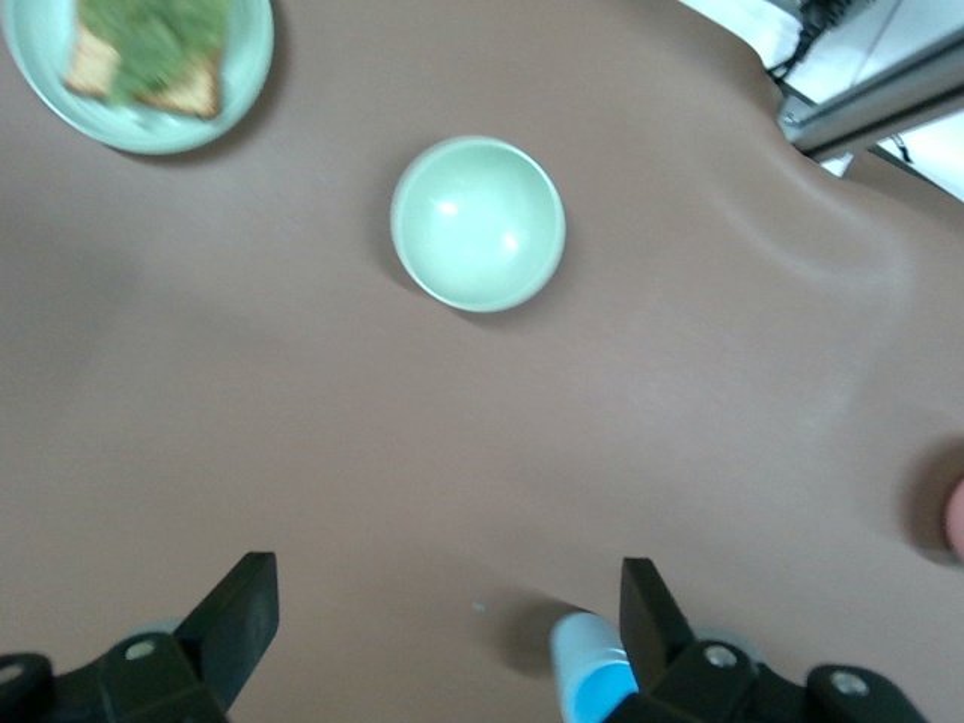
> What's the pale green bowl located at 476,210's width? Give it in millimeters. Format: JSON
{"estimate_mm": 136}
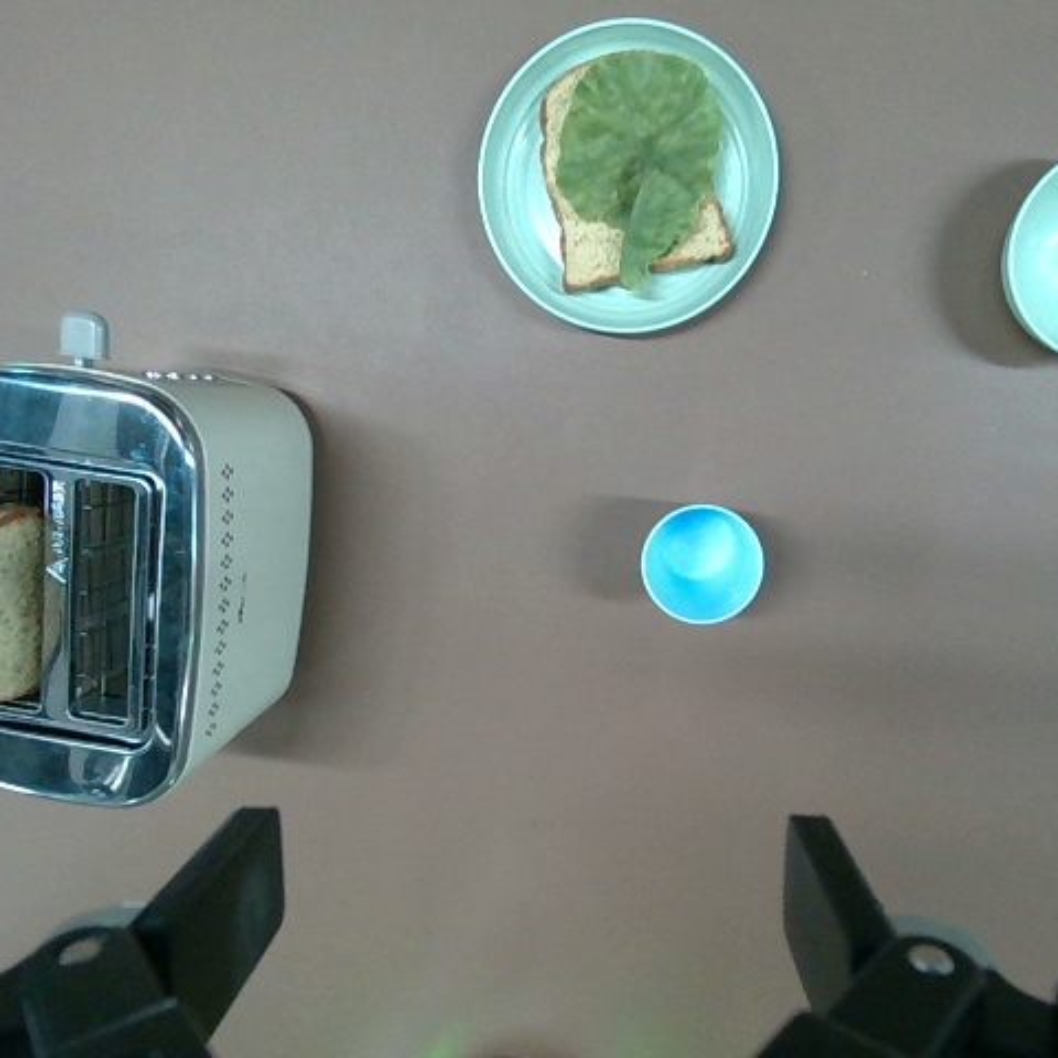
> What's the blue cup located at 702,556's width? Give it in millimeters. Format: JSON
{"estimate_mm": 86}
